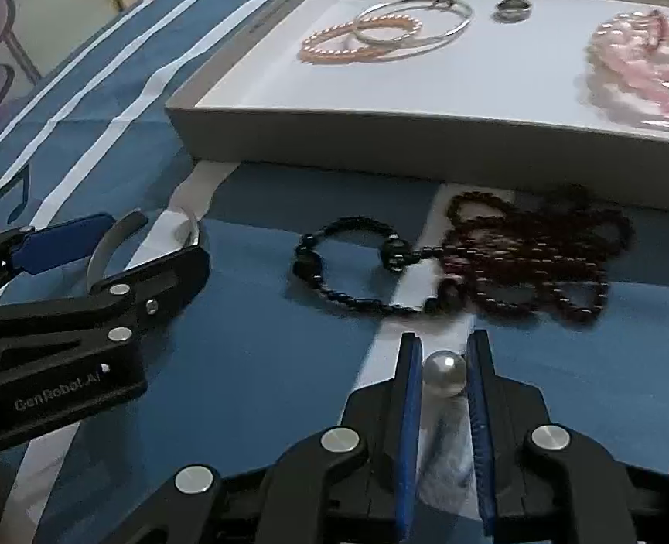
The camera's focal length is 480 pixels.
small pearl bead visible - Yes.
